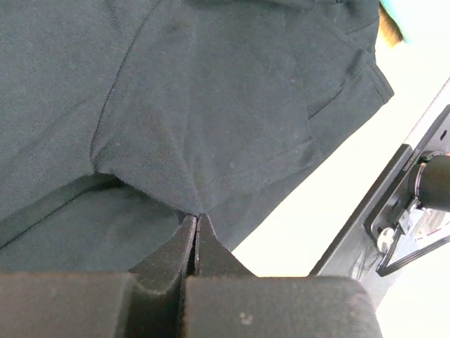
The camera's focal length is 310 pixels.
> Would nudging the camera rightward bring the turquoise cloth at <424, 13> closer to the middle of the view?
yes
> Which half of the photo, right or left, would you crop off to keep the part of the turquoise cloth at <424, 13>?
left
